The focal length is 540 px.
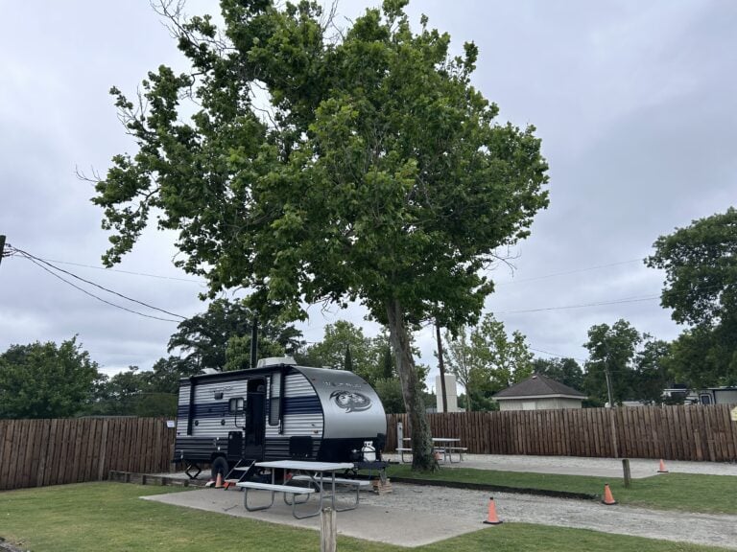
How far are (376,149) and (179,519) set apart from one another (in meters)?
9.55

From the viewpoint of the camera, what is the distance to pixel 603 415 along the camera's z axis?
22453 mm

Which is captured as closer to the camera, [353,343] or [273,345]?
[273,345]

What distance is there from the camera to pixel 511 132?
52.3ft

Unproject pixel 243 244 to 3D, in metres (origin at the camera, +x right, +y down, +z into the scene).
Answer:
(-3.34, -0.83, 14.42)

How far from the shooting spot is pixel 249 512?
10.5 metres

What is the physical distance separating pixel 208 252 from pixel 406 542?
34.3ft

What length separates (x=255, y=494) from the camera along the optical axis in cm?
1303

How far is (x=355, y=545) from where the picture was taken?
736 centimetres

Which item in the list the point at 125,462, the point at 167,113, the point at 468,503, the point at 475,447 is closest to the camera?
the point at 468,503

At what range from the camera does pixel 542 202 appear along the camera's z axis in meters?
17.0

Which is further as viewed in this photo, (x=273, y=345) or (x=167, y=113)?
(x=273, y=345)

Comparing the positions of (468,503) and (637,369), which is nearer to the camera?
(468,503)

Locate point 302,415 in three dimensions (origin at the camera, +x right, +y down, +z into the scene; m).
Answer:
(-1.59, 3.39, 13.10)

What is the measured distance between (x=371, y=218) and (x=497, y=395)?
120 feet

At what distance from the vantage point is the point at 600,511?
1011cm

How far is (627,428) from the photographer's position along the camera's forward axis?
71.3 ft

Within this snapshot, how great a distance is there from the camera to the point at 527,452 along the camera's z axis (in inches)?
966

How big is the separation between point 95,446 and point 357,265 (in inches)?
458

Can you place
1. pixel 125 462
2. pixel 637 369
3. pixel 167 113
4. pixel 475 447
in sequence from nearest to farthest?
pixel 167 113 < pixel 125 462 < pixel 475 447 < pixel 637 369

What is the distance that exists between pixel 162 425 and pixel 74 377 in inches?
1068

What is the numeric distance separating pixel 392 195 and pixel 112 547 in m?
8.12

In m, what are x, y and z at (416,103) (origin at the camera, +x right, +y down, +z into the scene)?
(1.21, -4.29, 13.44)
